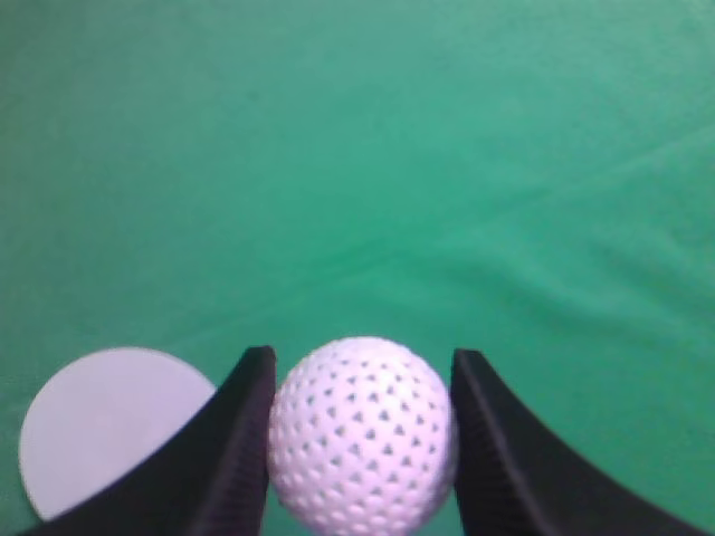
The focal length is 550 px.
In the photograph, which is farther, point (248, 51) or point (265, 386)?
point (248, 51)

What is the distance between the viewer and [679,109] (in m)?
0.26

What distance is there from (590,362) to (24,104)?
33.5 centimetres

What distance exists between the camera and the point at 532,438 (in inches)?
3.31

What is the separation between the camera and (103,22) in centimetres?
30.7

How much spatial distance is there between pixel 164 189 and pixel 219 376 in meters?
0.11

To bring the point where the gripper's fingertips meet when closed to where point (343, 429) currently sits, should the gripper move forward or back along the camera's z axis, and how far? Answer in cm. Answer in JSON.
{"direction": "back", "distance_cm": 2.6}

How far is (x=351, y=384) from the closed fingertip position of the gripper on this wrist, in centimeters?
2.4

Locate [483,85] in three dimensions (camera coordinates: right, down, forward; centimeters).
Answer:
(6.3, -8.2, 27.6)

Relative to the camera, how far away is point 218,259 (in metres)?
0.30

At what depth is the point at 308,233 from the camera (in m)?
0.29

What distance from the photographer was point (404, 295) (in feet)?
0.93

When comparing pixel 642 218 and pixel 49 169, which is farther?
pixel 49 169

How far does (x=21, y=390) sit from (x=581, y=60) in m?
0.35

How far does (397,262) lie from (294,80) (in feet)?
0.36

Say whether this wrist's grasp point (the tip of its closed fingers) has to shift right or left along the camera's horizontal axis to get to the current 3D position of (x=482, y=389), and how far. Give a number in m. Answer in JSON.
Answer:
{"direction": "right", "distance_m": 0.020}

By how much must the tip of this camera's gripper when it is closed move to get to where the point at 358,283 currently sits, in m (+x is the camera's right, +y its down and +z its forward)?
(-0.002, -0.014, 0.167)

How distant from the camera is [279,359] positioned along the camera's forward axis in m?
0.11

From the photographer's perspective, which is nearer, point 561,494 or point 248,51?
point 561,494

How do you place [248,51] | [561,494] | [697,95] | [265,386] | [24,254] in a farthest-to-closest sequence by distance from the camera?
[24,254] → [248,51] → [697,95] → [265,386] → [561,494]

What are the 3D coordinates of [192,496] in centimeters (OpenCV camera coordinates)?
(-2.0, 3.0, 6.7)

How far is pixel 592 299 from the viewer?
269 mm

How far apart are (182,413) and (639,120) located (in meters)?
0.28

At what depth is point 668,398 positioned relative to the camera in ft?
0.87

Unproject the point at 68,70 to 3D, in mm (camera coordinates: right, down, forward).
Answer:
(-161, -100, 310)

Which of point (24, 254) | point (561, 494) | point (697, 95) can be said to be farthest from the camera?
point (24, 254)

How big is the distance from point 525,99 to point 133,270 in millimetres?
227
